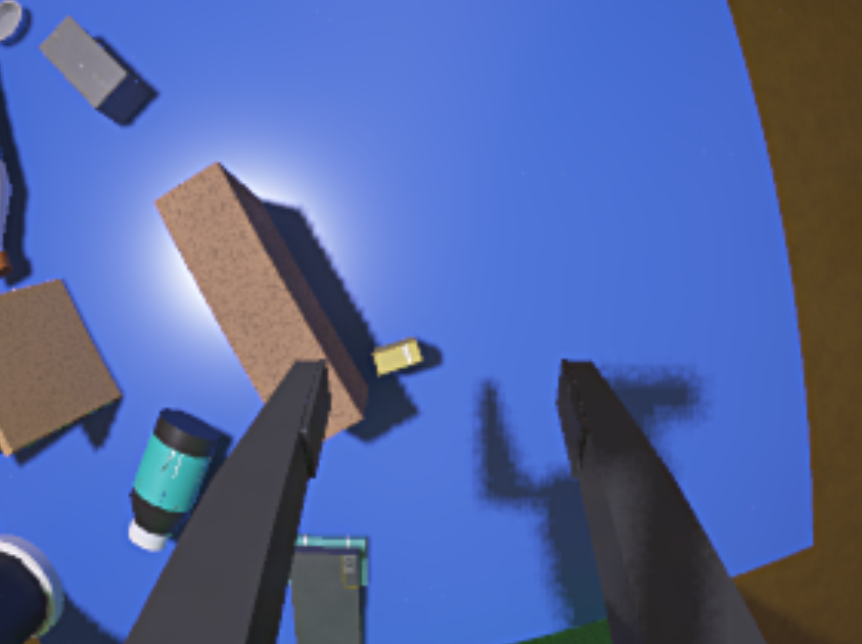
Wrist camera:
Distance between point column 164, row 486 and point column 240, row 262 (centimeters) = 18
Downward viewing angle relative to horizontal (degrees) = 86
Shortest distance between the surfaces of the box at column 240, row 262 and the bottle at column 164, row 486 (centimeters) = 7
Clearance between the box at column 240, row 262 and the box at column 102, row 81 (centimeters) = 11
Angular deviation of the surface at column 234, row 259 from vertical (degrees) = 90
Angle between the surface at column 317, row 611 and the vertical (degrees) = 82
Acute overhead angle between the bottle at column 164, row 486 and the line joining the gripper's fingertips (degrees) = 64
